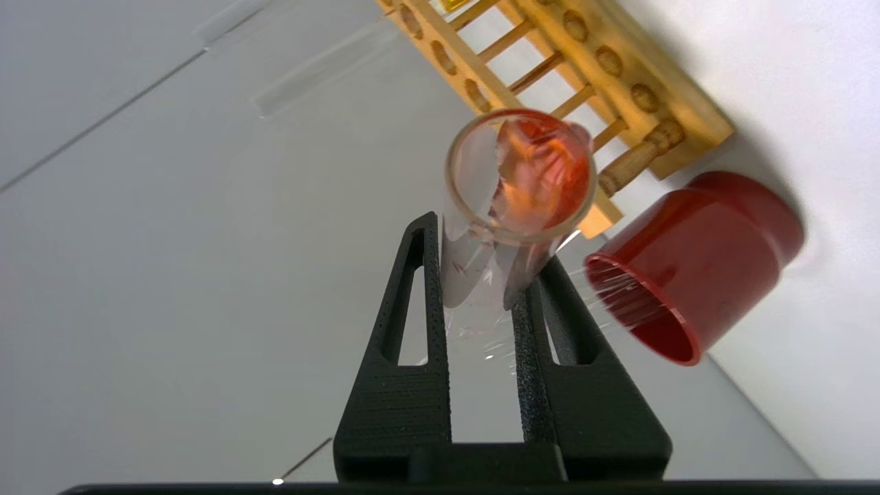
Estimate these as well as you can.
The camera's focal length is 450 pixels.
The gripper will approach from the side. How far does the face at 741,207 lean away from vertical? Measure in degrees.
5°
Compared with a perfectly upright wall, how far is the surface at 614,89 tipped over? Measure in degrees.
88°
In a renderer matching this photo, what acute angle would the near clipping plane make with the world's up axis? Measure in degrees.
6°
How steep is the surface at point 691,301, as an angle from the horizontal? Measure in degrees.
82°
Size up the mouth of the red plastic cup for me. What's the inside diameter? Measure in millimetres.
74mm
